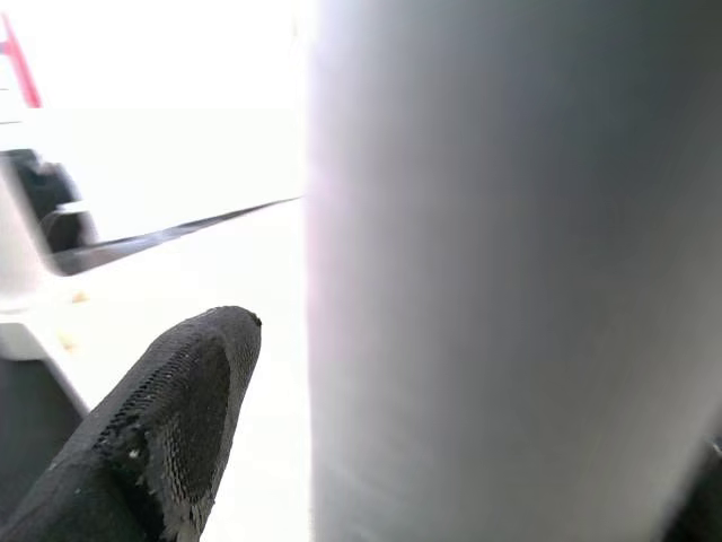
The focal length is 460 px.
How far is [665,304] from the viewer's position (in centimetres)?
7.5

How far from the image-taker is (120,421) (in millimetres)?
64

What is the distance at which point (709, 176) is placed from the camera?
7.5 cm

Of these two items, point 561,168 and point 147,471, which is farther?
point 561,168

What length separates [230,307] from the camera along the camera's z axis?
104 mm

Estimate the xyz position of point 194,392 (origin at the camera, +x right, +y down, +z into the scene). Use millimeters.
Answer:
(-24, 18, 65)

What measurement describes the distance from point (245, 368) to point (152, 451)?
0.077 ft

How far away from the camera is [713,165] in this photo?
75 millimetres

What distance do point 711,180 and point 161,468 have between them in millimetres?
96

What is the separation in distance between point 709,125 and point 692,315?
31 mm

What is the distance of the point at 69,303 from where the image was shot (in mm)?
325

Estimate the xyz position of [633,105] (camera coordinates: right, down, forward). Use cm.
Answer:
(4.8, -2.8, 7.9)

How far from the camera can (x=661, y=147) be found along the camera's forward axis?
0.077 m

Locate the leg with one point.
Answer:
(507, 271)

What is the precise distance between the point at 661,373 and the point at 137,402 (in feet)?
0.269

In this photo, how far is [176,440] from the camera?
0.210 feet

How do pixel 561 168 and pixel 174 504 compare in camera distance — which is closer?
pixel 174 504
